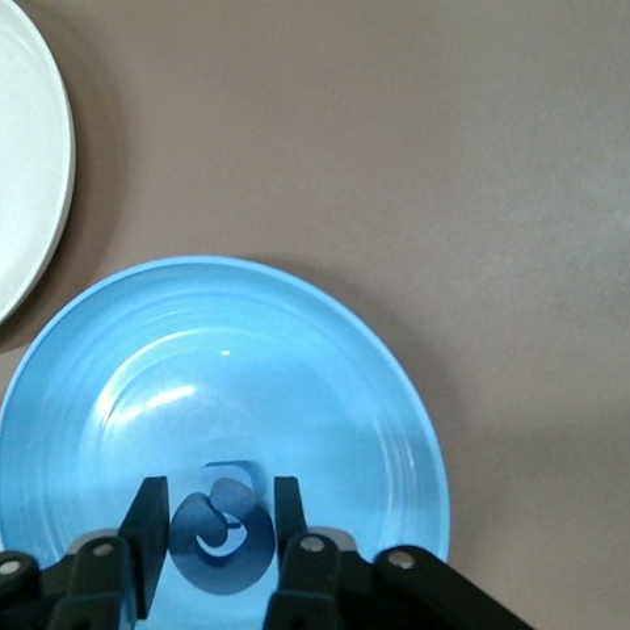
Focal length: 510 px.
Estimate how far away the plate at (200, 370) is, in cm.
22.2
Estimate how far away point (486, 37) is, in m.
0.208
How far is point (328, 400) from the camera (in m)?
0.212
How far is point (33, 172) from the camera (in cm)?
25.8
